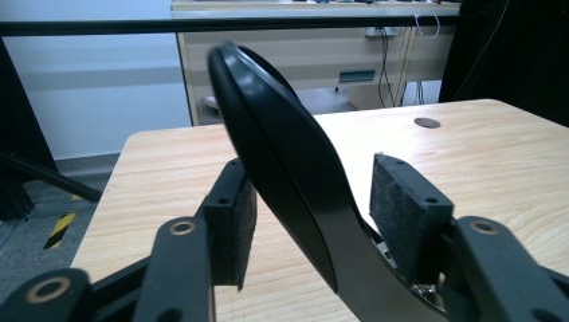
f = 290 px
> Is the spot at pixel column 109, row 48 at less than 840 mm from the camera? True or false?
false
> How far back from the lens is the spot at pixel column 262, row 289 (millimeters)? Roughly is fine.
259
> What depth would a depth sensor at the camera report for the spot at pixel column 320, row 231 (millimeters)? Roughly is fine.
98
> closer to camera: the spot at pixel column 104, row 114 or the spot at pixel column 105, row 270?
spot at pixel column 105, row 270
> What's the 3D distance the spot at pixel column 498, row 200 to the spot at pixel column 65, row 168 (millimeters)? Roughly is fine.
1667
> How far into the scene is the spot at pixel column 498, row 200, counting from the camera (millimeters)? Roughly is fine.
366
